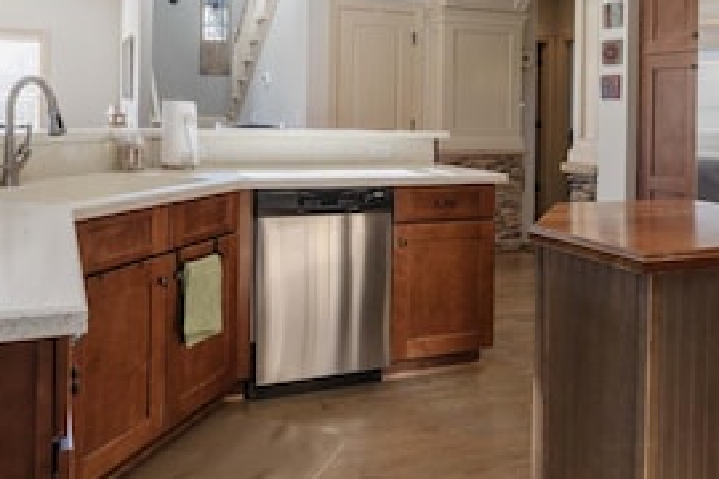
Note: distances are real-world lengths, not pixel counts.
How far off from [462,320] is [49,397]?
2514 mm

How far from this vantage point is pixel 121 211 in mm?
2155

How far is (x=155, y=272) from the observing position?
2381 mm

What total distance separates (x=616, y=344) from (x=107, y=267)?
1.44 meters

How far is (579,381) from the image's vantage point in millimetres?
1667

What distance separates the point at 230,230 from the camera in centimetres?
284

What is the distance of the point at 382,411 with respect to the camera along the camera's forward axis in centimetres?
298

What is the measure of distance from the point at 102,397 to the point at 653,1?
335cm

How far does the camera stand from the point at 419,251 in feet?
10.7

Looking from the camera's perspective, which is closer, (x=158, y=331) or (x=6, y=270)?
(x=6, y=270)

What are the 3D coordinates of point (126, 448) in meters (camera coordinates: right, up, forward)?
(-0.76, -0.65, 2.32)

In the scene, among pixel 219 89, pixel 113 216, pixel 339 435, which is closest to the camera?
pixel 113 216

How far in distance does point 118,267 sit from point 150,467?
0.74 meters

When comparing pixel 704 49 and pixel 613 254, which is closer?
pixel 613 254

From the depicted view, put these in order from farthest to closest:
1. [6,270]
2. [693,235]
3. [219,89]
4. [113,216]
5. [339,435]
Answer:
[219,89]
[339,435]
[113,216]
[693,235]
[6,270]

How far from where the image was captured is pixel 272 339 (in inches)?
118

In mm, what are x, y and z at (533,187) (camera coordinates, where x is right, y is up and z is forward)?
(1604, 530, 6522)

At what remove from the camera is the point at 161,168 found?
317 centimetres

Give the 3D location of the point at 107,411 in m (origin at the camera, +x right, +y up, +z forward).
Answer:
(-0.78, -0.51, 2.19)

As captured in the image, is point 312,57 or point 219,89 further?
point 219,89

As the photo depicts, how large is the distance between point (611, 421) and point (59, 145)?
228 cm

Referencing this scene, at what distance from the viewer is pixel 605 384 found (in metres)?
1.57

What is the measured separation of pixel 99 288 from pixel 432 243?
164cm
